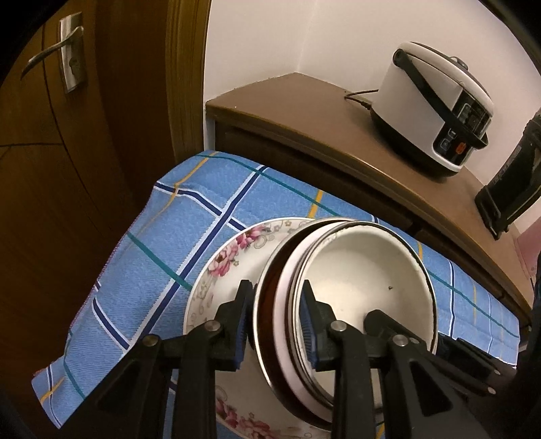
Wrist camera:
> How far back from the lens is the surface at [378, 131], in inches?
12.6 in from the camera.
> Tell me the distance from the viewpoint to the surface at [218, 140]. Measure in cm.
I'd estimate 32.3 cm.
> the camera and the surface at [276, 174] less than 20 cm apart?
no
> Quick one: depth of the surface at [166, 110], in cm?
About 20.3 cm from the camera.
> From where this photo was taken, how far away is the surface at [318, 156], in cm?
26.1 cm or so.
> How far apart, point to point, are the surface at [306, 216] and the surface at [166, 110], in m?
Around 0.219 m.
